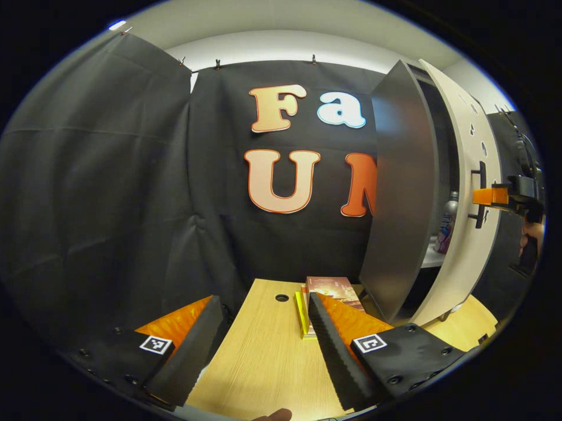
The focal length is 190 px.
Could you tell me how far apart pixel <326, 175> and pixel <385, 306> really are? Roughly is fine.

Pixel <326, 175> and pixel <385, 306> are 639 mm apart.

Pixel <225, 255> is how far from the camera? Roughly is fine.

Looking through the camera, pixel <225, 255> is about 931 mm away.

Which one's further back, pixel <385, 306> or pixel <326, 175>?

Comparing pixel <385, 306> with pixel <326, 175>, the object at greater depth is pixel <326, 175>.

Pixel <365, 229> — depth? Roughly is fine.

Pixel <365, 229> is at a depth of 820 mm.

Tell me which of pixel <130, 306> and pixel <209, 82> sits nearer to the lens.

Looking at pixel <130, 306> and pixel <209, 82>, the camera sits closer to pixel <130, 306>.

